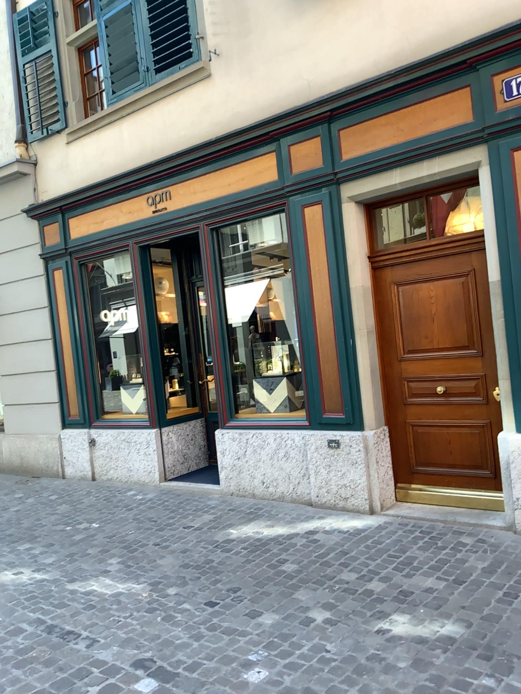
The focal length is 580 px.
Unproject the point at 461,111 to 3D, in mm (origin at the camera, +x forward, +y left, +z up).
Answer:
(4223, -1455, 1705)

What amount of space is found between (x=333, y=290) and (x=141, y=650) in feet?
10.2

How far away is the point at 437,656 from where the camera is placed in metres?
2.77

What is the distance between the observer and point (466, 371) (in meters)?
4.66

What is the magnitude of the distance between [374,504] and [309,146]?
10.2 feet

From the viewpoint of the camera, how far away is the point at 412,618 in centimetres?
313

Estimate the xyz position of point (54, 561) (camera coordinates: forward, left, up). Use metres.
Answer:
(4.44, 1.59, -1.66)

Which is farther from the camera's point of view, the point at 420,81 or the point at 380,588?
the point at 420,81

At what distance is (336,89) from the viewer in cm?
473

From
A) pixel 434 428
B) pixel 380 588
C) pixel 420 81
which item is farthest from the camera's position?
pixel 434 428

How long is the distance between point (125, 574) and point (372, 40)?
14.6 ft

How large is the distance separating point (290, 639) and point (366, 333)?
2619mm

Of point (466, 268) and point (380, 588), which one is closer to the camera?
point (380, 588)

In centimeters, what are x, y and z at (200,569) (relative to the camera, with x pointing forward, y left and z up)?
(403, 42, -156)

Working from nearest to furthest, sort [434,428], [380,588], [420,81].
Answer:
[380,588] < [420,81] < [434,428]

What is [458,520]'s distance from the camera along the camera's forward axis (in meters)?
4.51

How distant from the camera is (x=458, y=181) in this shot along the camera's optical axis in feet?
14.2

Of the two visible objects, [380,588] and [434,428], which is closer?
[380,588]

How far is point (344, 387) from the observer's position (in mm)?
4996

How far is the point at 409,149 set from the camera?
14.7 feet

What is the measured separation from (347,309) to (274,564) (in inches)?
83.7

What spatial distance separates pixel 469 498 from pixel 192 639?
2595 millimetres

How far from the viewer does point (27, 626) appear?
342 cm
